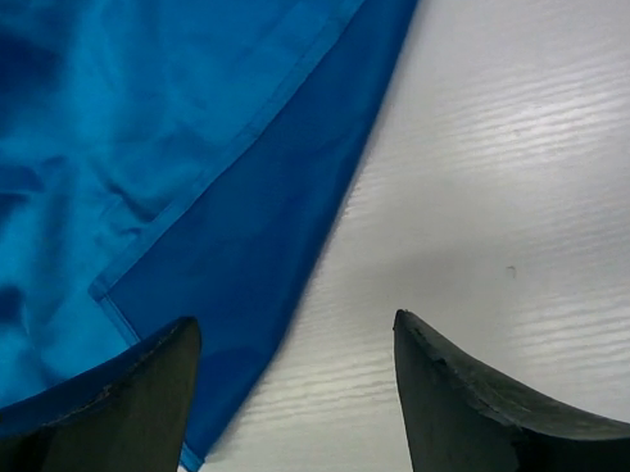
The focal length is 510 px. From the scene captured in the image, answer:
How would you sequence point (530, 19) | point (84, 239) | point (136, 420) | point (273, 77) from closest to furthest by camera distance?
point (136, 420), point (530, 19), point (273, 77), point (84, 239)

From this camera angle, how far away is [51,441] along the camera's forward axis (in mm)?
65

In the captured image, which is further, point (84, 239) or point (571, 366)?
point (84, 239)

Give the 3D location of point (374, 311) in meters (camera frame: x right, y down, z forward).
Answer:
(0.026, 0.033, 0.223)

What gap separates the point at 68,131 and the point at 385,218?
0.550 ft

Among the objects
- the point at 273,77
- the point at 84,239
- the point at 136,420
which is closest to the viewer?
the point at 136,420

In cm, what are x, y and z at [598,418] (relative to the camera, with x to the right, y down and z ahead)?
(4.3, 2.7, 7.4)

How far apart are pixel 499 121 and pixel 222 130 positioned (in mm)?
119

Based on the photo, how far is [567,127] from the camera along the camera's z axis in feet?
0.635

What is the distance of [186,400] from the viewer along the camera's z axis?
131 mm

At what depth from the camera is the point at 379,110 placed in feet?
0.696

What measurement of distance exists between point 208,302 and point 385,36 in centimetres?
14.0

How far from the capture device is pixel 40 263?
273 mm

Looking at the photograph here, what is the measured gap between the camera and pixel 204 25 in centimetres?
23.0

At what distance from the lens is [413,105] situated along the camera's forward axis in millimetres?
209

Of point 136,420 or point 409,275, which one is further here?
point 409,275

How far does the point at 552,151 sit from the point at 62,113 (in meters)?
0.230

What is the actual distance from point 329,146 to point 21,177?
172 mm

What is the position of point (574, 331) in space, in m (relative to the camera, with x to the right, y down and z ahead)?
(0.103, 0.038, 0.200)

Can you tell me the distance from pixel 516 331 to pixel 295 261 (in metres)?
0.098

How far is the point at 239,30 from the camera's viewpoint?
0.740 ft

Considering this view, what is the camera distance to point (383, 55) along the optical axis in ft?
0.670

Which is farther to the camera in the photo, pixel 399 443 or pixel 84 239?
pixel 84 239
